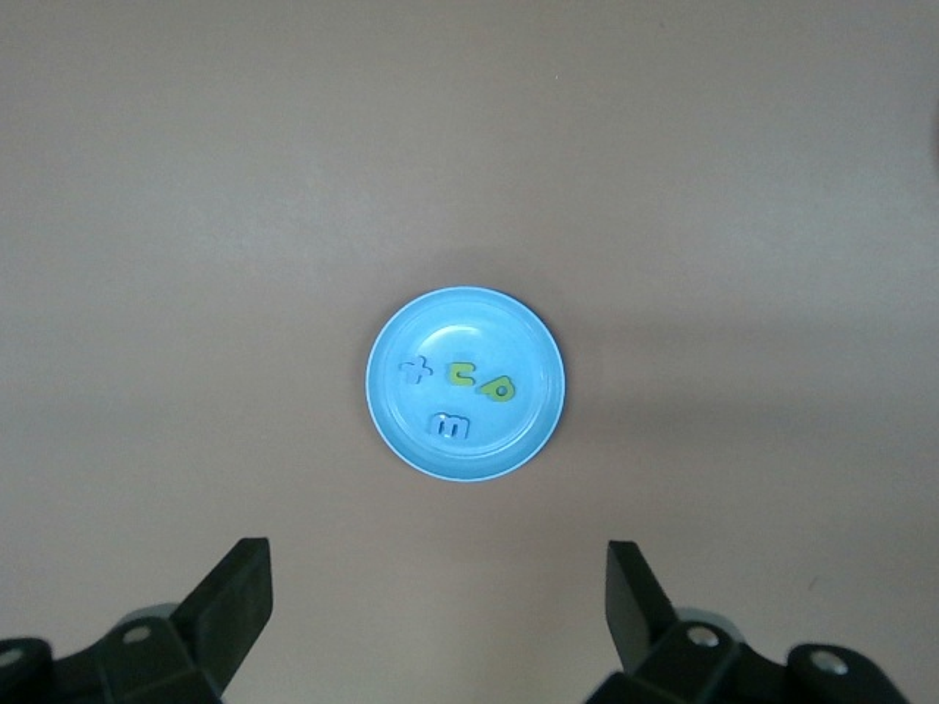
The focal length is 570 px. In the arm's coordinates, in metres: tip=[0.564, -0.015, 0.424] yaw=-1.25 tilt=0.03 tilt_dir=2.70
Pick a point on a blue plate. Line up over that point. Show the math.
Blue plate: pixel (464, 374)
Going straight down, the gripper lands at: (474, 371)
Gap right in the image ≈ -0.012 m
Gap up in the image ≈ -0.003 m
Image right, in the arm's axes = (cos(yaw), sin(yaw)) = (cos(-1.25), sin(-1.25)) = (0.315, -0.949)
Image up, in the arm's axes = (-sin(yaw), cos(yaw)) = (0.949, 0.315)
Move = gap right * image right + gap up * image up = -0.012 * (0.315, -0.949) + (-0.003) * (0.949, 0.315) = (-0.007, 0.010) m
New position = tip + move = (0.564, -0.015) + (-0.007, 0.010) = (0.557, -0.005) m
Distance to move = sqrt((-0.007)^2 + 0.010^2) = 0.012 m
Already lined up (within 0.02 m)? 0.012 < 0.02, so yes
